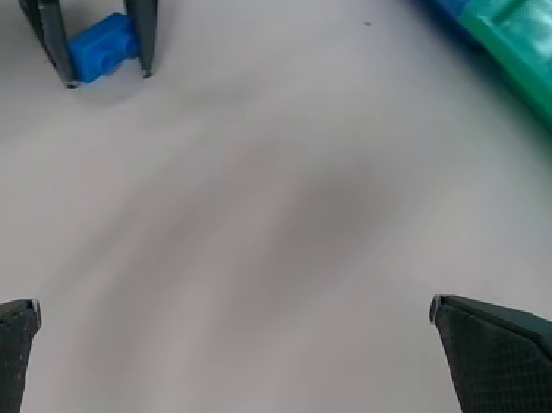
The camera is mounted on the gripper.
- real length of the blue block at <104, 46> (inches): 1.1
